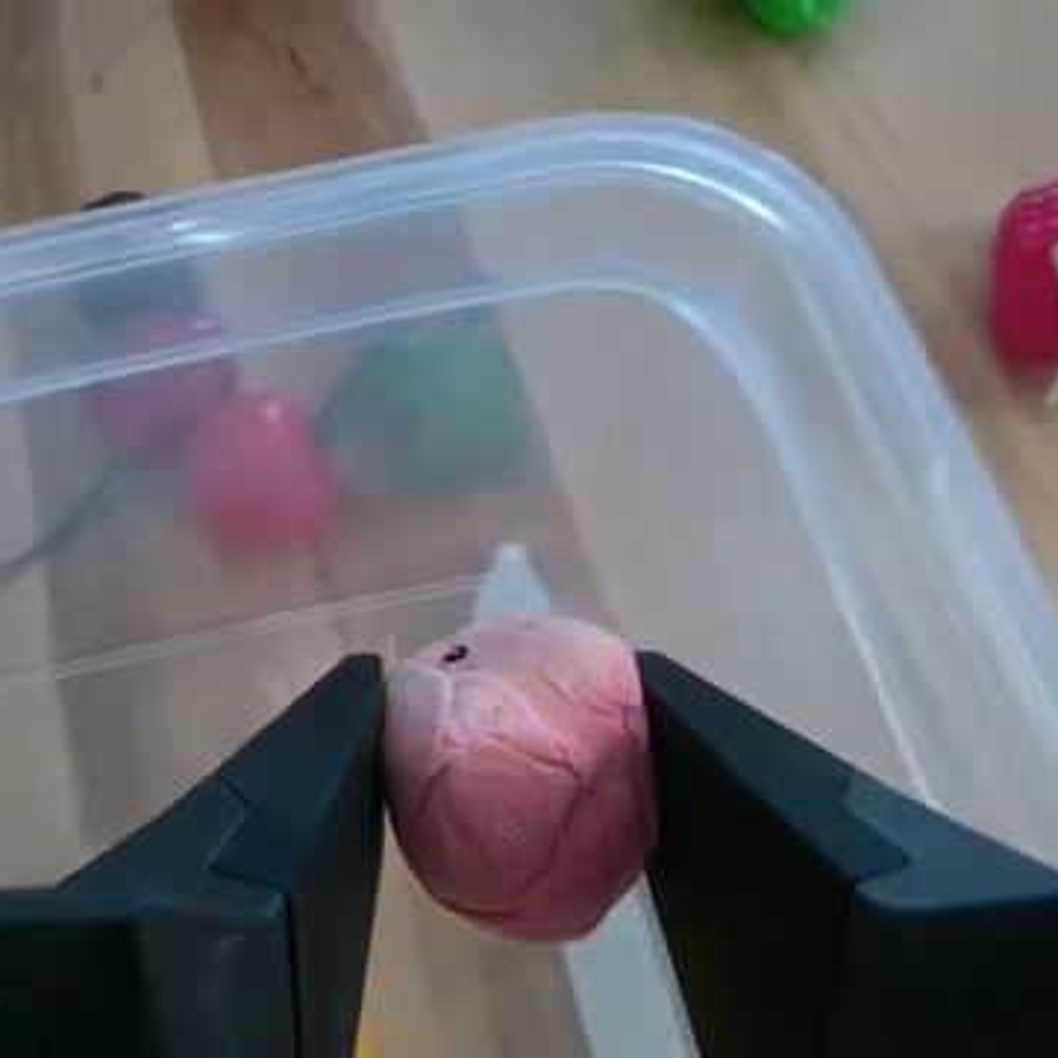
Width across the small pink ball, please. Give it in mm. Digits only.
25
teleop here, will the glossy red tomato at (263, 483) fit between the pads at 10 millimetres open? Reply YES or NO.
NO
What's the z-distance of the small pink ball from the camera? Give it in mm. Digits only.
84
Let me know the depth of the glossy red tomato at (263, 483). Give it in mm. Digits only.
164
